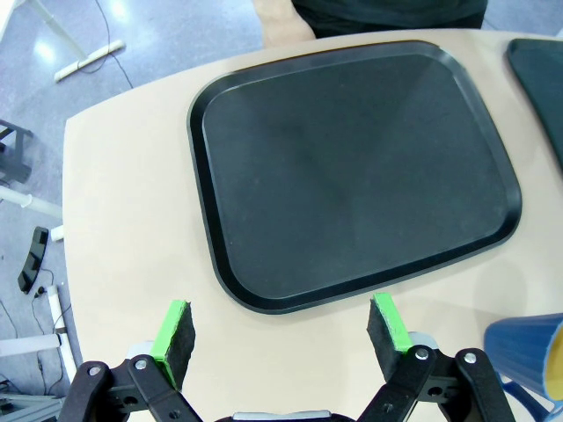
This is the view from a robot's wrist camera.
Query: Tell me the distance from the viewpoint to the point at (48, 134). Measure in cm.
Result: The camera is 141.1 centimetres from the point at (48, 134).
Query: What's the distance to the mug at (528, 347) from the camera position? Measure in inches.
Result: It's about 7.5 inches away.
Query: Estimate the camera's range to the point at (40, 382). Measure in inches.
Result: About 42.9 inches.
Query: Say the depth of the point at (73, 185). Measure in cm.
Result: Looks like 33.8 centimetres.
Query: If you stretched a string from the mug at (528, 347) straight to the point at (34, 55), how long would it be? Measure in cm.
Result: Estimated: 276.3 centimetres.
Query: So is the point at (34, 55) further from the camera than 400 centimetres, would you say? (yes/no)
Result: No
